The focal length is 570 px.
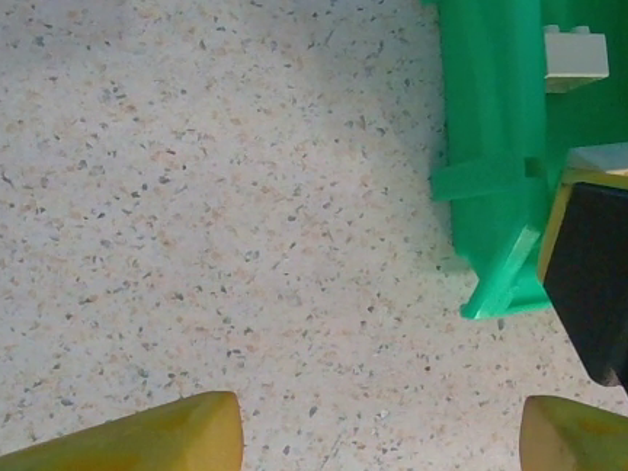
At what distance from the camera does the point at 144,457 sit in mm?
72

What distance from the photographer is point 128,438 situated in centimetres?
7.7

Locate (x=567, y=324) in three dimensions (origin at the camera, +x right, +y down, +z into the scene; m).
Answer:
(0.074, 0.026, 0.159)

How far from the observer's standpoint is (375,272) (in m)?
0.249

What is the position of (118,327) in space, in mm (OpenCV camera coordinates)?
(-75, 36, 229)

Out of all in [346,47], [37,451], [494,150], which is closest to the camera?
[37,451]

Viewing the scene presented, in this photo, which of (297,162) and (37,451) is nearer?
(37,451)

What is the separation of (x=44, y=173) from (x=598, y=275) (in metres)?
0.198

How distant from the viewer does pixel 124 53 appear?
9.05 inches

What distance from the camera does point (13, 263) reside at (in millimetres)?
222

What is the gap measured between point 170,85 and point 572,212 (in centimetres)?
16.2

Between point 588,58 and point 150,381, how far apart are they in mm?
231

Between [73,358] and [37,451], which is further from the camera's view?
[73,358]

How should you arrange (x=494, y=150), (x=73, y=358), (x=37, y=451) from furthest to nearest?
(x=73, y=358), (x=494, y=150), (x=37, y=451)

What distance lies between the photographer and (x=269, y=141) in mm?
241

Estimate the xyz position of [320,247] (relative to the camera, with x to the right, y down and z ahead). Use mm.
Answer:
(3, 5, 244)

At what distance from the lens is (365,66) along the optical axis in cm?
24.9

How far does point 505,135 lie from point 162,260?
140mm

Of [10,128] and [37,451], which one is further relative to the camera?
[10,128]

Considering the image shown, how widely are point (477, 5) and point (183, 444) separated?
19.7cm

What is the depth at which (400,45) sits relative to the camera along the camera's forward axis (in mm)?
252

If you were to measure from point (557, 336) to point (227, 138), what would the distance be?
18.0 centimetres

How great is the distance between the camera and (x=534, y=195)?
179 millimetres
